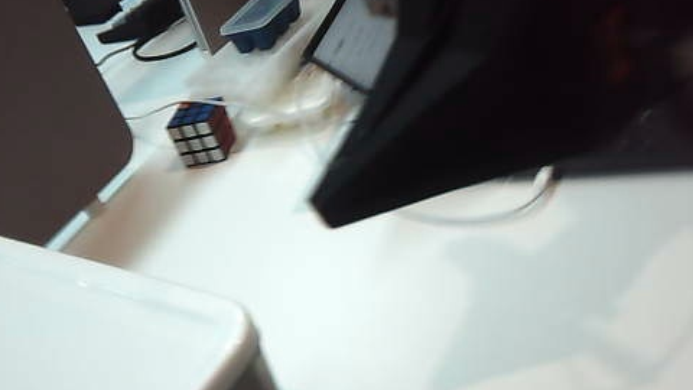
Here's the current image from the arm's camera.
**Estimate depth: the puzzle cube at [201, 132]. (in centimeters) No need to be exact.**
75

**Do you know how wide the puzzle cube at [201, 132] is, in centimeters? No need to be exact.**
8

